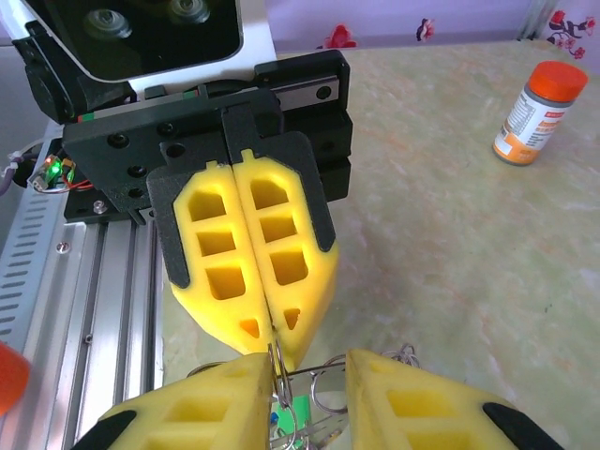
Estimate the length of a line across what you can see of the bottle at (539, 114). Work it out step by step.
Actual span ~ 5.1 cm
Endpoints: (517, 99), (556, 125)
Apparent span = sqrt((556 - 517)**2 + (125 - 99)**2) = 47 px
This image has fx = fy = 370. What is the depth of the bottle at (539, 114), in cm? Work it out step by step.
Depth = focal length * actual span / apparent span = 370 * 5.1 / 47 = 40.1 cm
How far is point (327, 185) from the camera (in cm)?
17.0
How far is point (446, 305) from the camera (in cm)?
32.1
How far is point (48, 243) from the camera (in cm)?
34.0
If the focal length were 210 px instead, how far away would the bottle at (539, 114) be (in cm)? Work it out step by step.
Depth = focal length * actual span / apparent span = 210 * 5.1 / 47 = 22.8 cm
